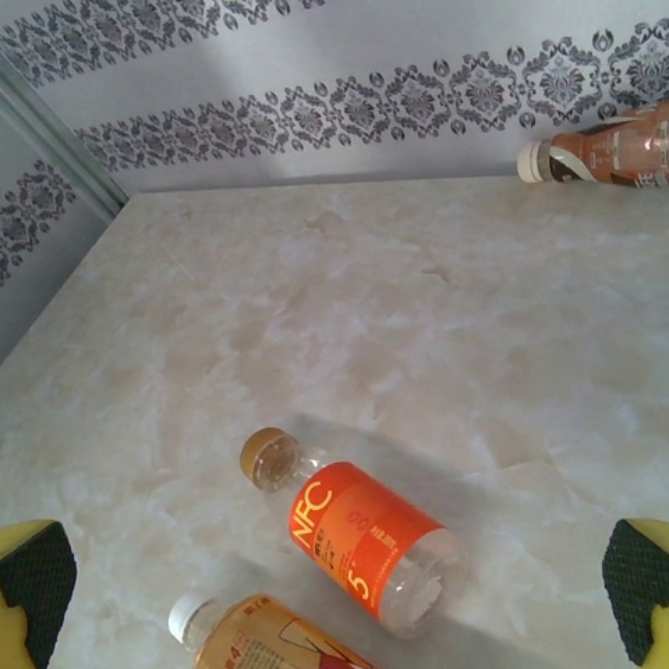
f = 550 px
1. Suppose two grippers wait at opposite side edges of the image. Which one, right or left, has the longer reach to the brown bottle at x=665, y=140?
left
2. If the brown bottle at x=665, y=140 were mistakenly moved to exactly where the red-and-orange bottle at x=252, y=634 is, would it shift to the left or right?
left
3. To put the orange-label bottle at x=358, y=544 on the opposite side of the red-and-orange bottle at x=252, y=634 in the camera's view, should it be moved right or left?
left
